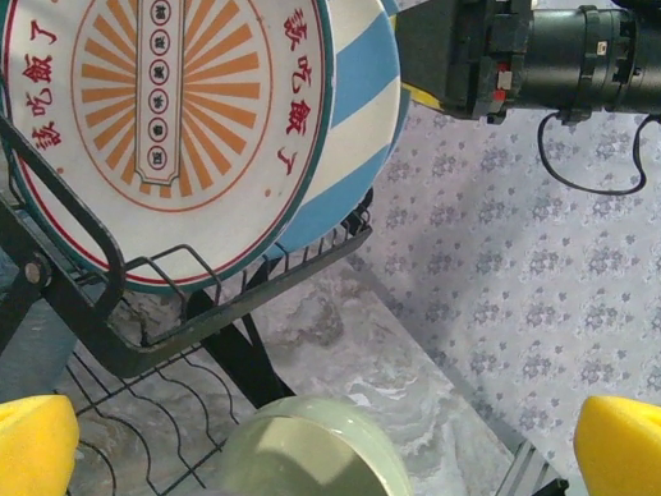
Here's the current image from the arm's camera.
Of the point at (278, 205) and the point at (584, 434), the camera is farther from the point at (278, 205).
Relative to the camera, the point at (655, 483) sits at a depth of 75 mm.
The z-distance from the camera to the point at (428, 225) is 908 mm.
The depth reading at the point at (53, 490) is 87 mm.
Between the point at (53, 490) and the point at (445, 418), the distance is 718 mm.
